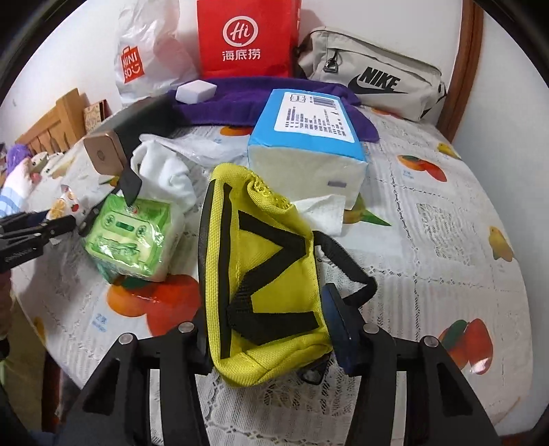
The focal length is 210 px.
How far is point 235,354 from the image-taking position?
0.071 meters

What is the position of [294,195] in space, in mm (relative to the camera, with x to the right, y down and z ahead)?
(12, -31, 171)

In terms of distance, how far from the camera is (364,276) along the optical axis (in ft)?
0.447

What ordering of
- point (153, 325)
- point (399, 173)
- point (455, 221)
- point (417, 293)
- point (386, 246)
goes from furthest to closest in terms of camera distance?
point (399, 173) → point (455, 221) → point (386, 246) → point (417, 293) → point (153, 325)

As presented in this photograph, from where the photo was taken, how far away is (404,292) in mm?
132

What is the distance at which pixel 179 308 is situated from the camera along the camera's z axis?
12.0cm

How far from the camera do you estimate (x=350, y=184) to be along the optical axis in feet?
0.512

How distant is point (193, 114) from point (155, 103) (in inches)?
2.46

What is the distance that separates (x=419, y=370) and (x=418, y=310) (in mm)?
88

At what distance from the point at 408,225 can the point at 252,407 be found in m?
0.192

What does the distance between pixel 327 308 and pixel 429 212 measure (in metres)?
0.175

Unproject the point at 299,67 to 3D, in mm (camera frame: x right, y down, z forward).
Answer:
(49, -413, 405)

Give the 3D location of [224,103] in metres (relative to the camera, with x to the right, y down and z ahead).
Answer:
(-0.077, -0.181, 0.247)

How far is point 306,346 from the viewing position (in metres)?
0.088

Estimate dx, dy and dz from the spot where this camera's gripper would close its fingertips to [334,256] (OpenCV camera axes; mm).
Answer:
(37, -20, 15)

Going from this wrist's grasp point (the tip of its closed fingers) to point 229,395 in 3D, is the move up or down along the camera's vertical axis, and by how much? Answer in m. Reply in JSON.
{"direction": "down", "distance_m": 0.054}

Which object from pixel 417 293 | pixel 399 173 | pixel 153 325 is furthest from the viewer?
pixel 399 173

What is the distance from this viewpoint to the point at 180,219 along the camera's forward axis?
14.0 centimetres

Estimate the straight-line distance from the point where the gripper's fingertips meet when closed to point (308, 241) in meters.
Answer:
0.037

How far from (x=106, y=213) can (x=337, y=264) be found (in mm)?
179

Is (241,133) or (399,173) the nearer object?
(399,173)

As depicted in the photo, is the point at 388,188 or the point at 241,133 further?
the point at 241,133

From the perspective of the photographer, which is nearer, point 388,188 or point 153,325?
point 153,325

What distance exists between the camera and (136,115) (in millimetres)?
188

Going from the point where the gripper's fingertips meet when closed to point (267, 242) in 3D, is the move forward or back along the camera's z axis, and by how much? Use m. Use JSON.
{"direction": "back", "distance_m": 0.020}

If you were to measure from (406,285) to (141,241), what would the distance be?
0.627ft

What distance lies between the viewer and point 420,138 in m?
0.320
